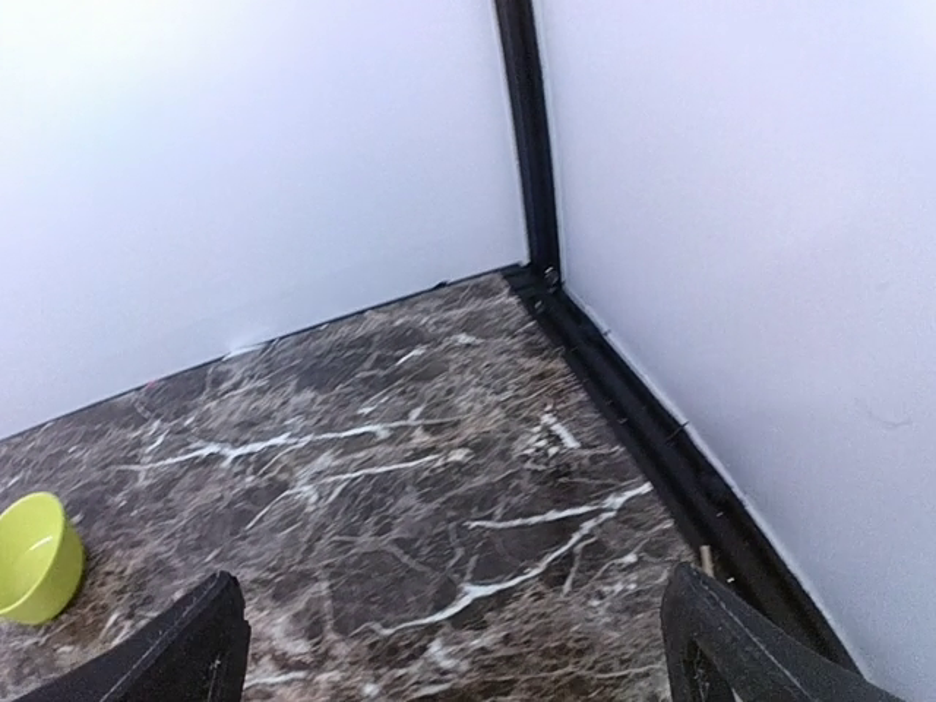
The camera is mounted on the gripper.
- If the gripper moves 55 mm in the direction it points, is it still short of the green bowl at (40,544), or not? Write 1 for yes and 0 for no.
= 1
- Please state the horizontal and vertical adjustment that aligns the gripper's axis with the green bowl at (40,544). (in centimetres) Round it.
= left by 35; down by 19
